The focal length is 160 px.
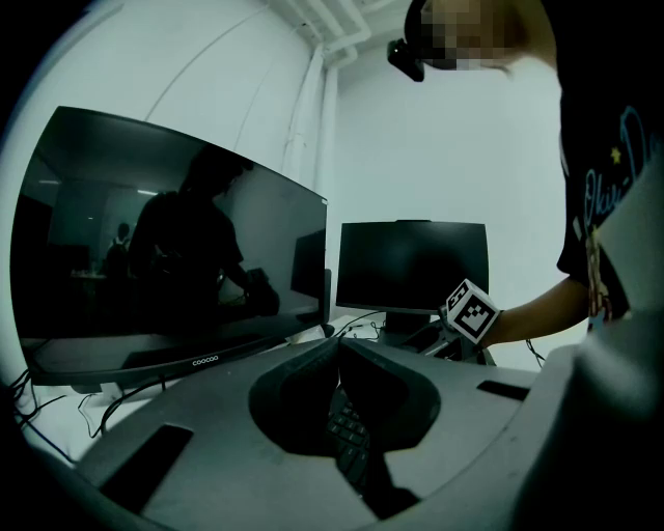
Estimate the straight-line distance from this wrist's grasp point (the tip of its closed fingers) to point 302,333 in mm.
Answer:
338

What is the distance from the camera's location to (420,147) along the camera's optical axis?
2.229 ft

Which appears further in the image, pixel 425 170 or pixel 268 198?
pixel 425 170

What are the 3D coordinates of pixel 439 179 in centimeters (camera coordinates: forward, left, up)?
(64.6, -52.4, 42.6)

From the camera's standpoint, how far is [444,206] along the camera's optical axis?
0.636 m

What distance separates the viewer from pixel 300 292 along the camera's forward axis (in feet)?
1.183

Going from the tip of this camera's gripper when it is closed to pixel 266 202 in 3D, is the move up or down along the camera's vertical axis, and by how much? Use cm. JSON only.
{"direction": "up", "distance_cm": 17.3}

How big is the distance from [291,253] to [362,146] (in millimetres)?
847

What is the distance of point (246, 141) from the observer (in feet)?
1.410

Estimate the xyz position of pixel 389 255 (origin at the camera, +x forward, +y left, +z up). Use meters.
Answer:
(0.528, -0.190, 0.031)

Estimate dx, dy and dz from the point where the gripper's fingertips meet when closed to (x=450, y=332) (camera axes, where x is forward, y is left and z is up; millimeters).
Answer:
(106, -186, -61)

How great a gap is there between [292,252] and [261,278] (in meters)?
0.091

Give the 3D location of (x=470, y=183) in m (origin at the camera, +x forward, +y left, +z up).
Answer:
(0.590, -0.684, 0.412)

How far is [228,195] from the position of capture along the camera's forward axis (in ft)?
0.712

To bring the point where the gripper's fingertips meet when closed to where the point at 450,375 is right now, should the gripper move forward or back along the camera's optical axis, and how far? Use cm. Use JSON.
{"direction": "back", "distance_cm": 6.8}

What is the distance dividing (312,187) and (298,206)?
1.500 ft

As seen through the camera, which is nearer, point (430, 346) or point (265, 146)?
point (430, 346)

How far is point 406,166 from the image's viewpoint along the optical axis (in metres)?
0.703

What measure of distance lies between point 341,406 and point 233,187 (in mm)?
421

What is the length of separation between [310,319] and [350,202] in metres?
0.631

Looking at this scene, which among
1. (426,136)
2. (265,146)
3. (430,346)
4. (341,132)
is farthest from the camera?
(341,132)

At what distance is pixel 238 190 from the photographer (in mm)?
229

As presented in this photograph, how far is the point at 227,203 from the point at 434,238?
57.6 cm

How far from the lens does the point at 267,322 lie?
286 millimetres

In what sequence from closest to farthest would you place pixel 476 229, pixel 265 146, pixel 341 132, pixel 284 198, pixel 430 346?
pixel 430 346, pixel 284 198, pixel 476 229, pixel 265 146, pixel 341 132

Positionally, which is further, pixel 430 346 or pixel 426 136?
pixel 426 136

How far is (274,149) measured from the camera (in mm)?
536
